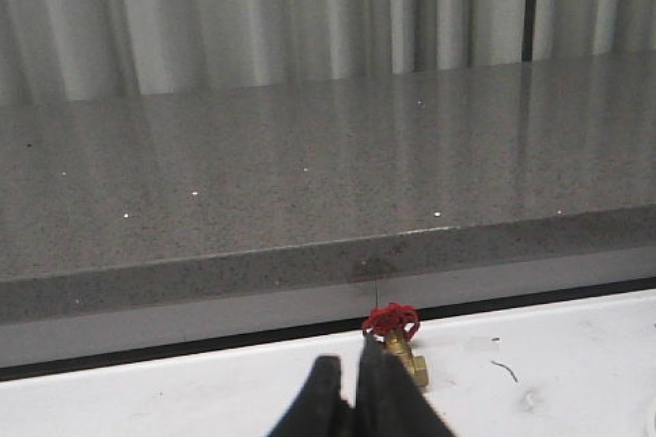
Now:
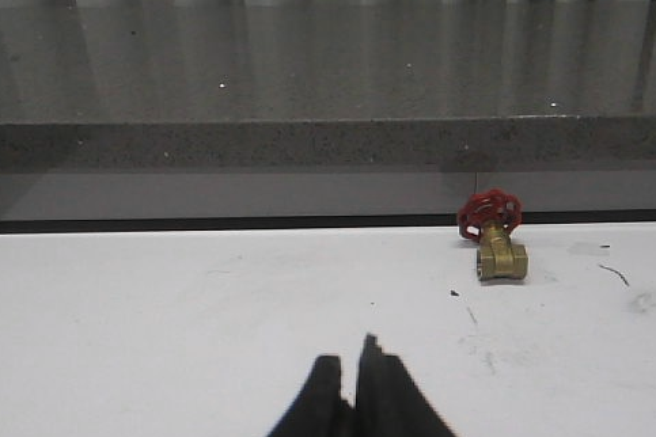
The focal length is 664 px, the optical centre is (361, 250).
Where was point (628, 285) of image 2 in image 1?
[517, 381]
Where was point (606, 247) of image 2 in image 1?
[496, 340]
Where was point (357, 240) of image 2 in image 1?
[273, 359]
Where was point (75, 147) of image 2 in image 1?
out of view
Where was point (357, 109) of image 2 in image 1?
[260, 235]
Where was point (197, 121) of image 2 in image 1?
[106, 268]
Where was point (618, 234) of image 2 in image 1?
[506, 324]
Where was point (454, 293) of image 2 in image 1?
hidden
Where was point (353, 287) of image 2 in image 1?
[272, 415]
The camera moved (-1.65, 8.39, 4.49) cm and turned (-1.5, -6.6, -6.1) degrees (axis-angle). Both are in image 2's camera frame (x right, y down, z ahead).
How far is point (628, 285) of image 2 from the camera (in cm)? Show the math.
Same point in image 1: (517, 381)
Lens distortion: small
Without the rotation = (517, 381) rotated by (1.5, 6.6, 6.1) degrees = (585, 387)
Shift in y = 387 - 285 = 102 px
Pixels from centre = 387 - 250 = 137 px
Depth = (focal length * move down - pixels from centre * move ahead) / shift = (664 * 8.39 - 137 * 4.49) / 102 = (5570.96 - 615.13) / 102 = 4955.83 / 102 = 48.6 cm
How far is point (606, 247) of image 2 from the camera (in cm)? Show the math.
Same point in image 1: (496, 340)
Lens distortion: small
Without the rotation = (496, 340) rotated by (1.5, 6.6, 6.1) degrees = (567, 343)
Shift in y = 343 - 247 = 96 px
Pixels from centre = 343 - 250 = 93 px
Depth = (focal length * move down - pixels from centre * move ahead) / shift = (664 * 8.39 - 93 * 4.49) / 96 = (5570.96 - 417.57) / 96 = 5153.39 / 96 = 53.7 cm
